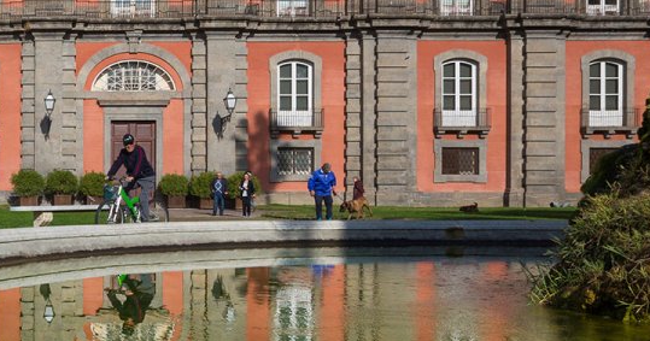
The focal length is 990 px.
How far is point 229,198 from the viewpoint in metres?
27.1

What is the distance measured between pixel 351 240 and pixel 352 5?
15.8 m

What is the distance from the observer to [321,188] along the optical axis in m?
21.3

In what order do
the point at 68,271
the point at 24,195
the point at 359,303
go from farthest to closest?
the point at 24,195, the point at 68,271, the point at 359,303

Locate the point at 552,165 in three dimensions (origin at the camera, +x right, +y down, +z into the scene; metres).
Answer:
(6.49, -0.19, 30.16)

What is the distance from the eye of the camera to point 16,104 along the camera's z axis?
28730mm

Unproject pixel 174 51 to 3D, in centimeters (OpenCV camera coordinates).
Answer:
(-446, -353, 2903)

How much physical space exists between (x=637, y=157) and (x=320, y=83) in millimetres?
19969

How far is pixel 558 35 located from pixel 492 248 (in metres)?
16.2

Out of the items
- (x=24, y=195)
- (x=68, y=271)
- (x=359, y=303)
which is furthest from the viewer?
(x=24, y=195)

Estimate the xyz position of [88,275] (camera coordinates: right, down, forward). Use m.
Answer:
(-2.66, 1.20, 11.06)

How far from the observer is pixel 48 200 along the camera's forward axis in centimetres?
2734

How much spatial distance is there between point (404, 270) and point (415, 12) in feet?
60.0

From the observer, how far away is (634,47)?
3063 centimetres

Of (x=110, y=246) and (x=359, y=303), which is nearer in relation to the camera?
(x=359, y=303)

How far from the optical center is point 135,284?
1047 centimetres

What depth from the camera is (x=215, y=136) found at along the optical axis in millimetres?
28856

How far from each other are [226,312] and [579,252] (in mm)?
3462

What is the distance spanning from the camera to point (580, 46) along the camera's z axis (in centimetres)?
3040

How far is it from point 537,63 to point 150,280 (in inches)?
830

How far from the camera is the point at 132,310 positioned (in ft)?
28.7

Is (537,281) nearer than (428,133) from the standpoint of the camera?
Yes
